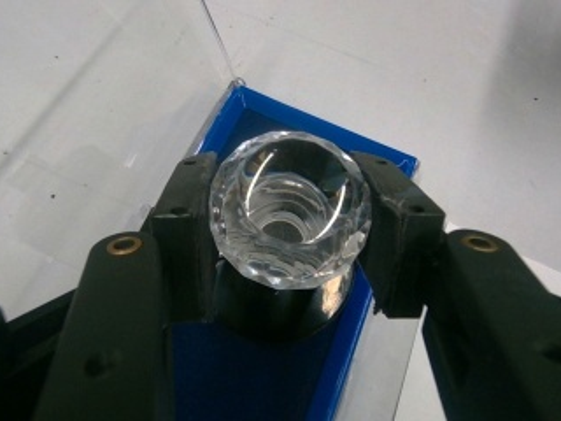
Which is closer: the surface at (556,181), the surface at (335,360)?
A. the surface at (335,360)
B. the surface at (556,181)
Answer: A.
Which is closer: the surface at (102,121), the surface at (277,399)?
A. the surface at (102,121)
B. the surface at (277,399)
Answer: B.
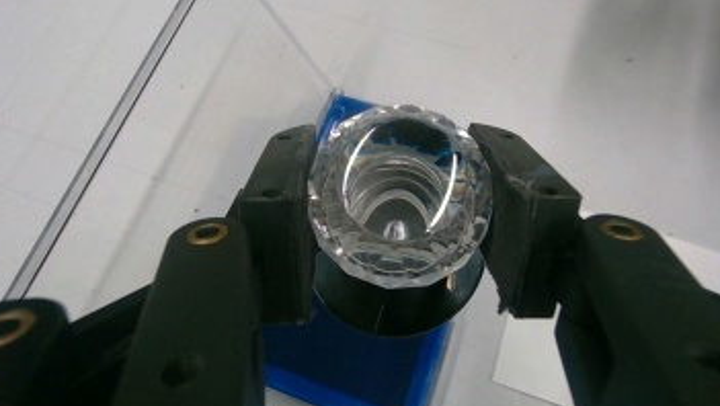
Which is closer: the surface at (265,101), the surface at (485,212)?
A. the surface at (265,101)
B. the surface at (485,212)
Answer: B.
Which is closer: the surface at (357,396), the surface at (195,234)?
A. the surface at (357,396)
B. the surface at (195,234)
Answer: B.
